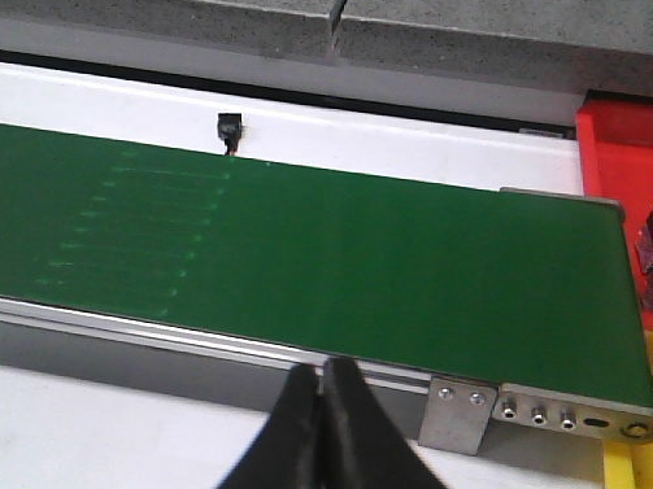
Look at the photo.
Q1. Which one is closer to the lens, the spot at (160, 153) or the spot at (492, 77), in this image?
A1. The spot at (160, 153) is the nearer one.

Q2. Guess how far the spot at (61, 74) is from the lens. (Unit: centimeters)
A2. Around 64.1 centimetres.

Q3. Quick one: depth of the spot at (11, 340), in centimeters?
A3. The depth is 37.9 centimetres.

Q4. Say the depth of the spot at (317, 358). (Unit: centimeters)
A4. Roughly 33.3 centimetres from the viewpoint.

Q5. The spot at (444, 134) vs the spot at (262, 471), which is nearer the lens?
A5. The spot at (262, 471) is closer to the camera.

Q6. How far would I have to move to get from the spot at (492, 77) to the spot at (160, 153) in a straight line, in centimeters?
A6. ~29.0 centimetres

